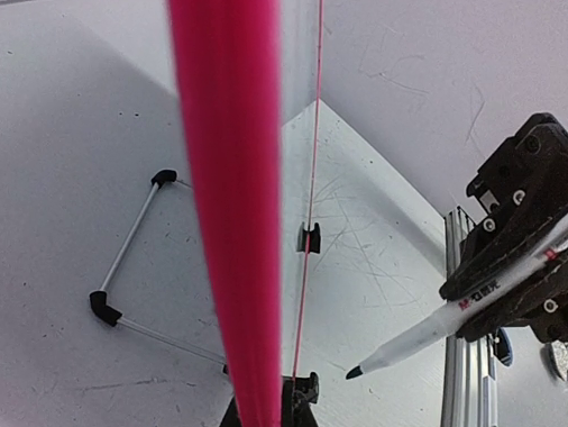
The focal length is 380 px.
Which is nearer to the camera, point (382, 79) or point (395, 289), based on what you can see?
point (395, 289)

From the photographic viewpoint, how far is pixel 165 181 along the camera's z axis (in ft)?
1.102

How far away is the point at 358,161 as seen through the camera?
2.057 feet

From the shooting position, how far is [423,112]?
0.673m

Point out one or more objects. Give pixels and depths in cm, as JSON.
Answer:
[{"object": "marker", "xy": [483, 297], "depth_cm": 10.6}]

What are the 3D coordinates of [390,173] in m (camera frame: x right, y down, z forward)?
(0.195, -0.073, 0.681)

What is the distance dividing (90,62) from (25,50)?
3.13 inches

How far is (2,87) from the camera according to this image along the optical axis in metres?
0.277

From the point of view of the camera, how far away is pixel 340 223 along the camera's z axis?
0.472 meters

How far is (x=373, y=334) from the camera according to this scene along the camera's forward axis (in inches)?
14.85

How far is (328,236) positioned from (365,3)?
1.512 ft

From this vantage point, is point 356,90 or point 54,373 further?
point 356,90

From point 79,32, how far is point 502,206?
487 mm

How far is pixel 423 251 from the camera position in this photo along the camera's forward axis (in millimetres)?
570

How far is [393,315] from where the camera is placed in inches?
16.45

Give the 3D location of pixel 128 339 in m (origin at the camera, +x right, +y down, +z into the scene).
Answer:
(-0.102, 0.084, 0.229)

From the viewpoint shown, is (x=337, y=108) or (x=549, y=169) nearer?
(x=549, y=169)

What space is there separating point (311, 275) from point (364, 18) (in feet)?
1.669
